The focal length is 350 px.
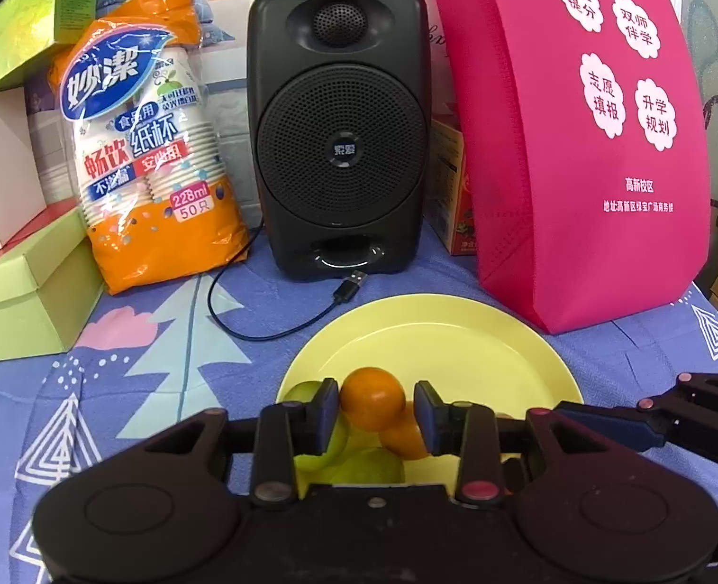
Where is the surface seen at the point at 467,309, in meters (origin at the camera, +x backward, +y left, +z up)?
(-0.241, -0.077, -0.012)

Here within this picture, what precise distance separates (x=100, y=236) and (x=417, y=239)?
10.83 inches

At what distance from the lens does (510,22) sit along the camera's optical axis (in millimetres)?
159

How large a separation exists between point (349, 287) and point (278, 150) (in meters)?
0.12

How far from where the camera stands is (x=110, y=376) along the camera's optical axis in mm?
212

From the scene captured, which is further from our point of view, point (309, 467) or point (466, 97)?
point (466, 97)

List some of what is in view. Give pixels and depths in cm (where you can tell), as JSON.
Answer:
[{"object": "loose USB cable", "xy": [348, 286]}, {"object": "green box", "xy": [25, 293]}, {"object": "orange", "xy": [372, 398], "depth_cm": 14.6}, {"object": "yellow plate", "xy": [433, 340], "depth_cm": 23.9}, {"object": "black speaker", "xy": [339, 141], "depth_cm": 22.1}, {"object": "pink bag", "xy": [590, 170], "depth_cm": 20.2}]

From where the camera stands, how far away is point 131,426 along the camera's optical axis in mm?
184

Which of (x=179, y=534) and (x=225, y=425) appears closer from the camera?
(x=179, y=534)

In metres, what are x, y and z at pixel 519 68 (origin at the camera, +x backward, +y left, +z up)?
(-0.167, -0.096, 0.138)

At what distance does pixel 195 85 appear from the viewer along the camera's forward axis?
24.0 cm

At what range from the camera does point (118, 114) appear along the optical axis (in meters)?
0.21

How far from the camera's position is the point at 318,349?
0.721 feet

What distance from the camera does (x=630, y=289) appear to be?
0.24 m

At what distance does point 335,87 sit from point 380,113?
3.5cm

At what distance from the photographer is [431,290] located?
28.2 cm

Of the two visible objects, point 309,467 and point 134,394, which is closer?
point 309,467

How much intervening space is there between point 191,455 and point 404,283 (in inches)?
9.40
